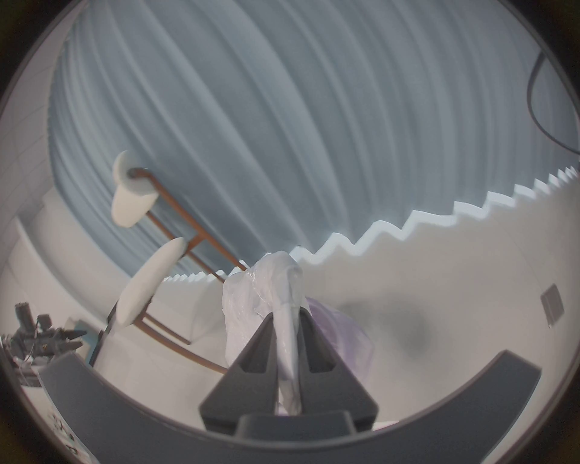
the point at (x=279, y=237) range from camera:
73.2 cm
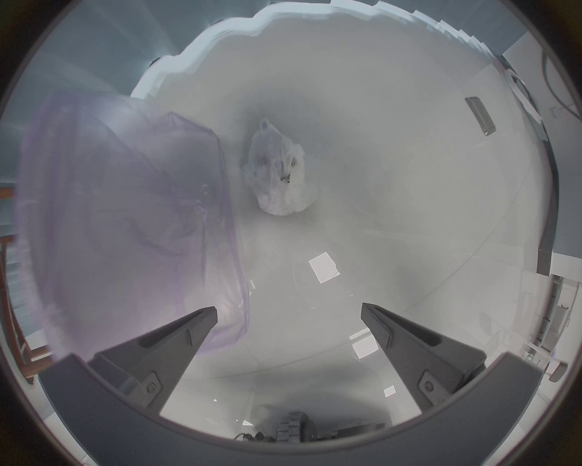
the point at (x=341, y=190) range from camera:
22.3 cm
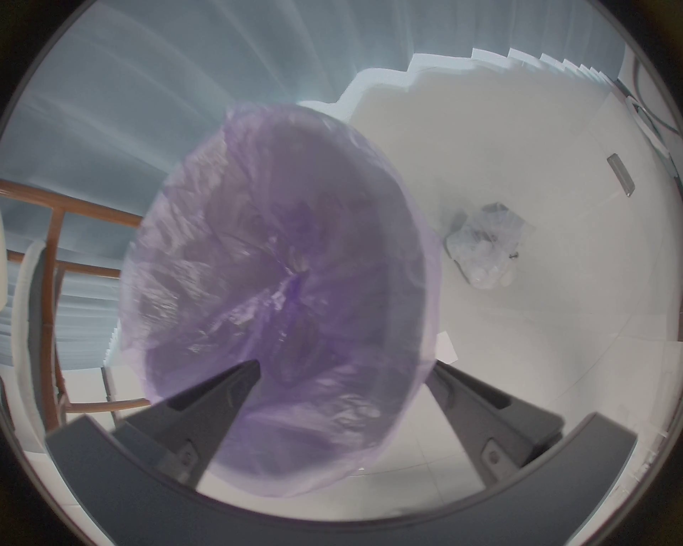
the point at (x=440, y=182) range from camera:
27.1 cm
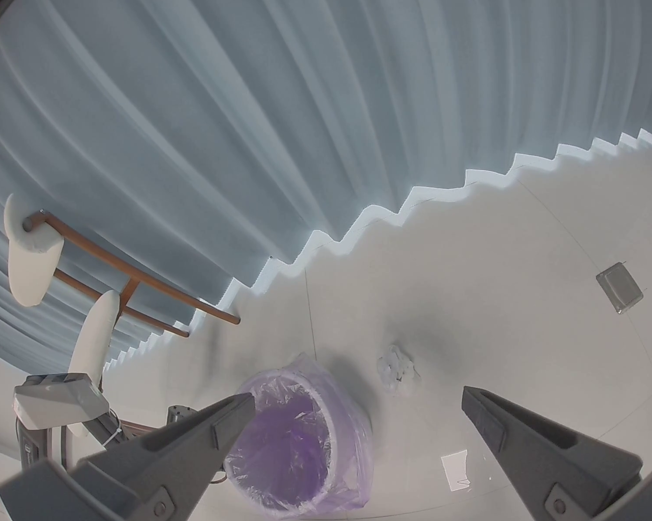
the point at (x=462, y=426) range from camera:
32.5 cm
